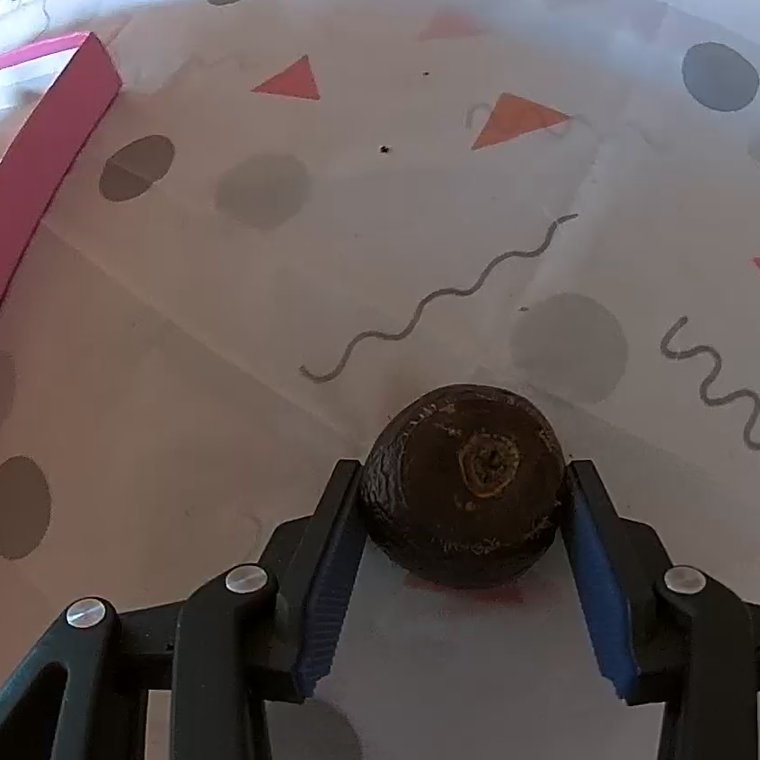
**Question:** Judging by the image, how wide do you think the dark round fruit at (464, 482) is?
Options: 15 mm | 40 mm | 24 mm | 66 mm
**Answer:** 40 mm

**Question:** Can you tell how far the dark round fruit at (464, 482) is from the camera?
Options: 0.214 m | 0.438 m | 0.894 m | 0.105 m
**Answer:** 0.105 m

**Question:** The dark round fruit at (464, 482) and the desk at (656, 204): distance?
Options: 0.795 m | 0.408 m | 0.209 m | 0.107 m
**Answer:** 0.107 m

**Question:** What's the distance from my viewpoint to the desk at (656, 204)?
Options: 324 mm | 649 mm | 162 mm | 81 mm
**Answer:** 162 mm

